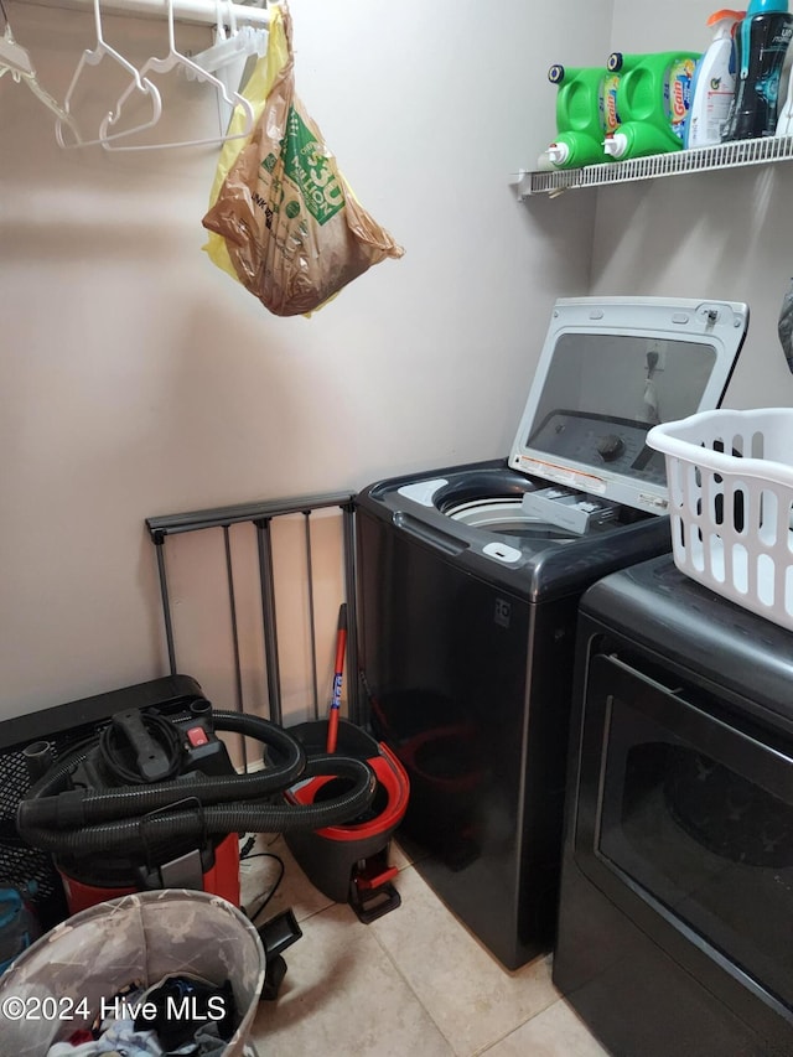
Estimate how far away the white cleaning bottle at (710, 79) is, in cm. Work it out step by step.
Edge pixels: (723, 9), (705, 147)
Actual size ~ 27.3 cm
Apparent size = sqrt((723 - 705)**2 + (147 - 9)**2) = 139 px
Focal length ~ 690 px
Distance from the camera = focal length * actual size / apparent size = 690 * 27.3 / 139 = 135.5 cm
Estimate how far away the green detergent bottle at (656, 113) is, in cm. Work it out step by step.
Edge pixels: (652, 53), (652, 155)
Actual size ~ 21.4 cm
Apparent size = 155 - 53 = 102 px
Distance from the camera = focal length * actual size / apparent size = 690 * 21.4 / 102 = 144.8 cm
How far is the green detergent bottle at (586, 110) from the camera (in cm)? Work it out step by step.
Edge pixels: (582, 67), (582, 167)
Actual size ~ 22.9 cm
Apparent size = 167 - 67 = 100 px
Distance from the camera = focal length * actual size / apparent size = 690 * 22.9 / 100 = 158.0 cm
